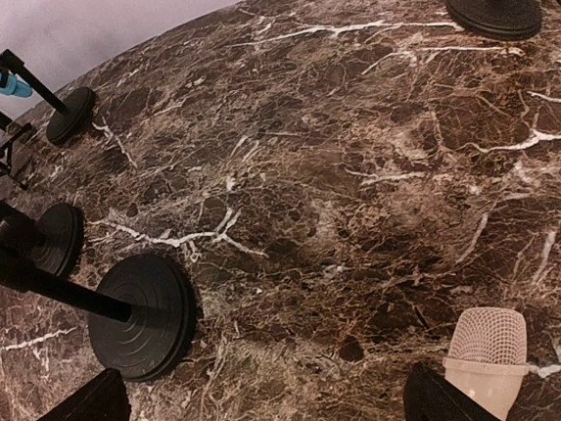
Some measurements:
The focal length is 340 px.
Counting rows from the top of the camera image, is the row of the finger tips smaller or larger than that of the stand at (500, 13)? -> larger
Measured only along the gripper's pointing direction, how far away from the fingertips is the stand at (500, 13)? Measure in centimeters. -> 24.2cm
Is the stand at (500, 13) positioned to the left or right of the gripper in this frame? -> right
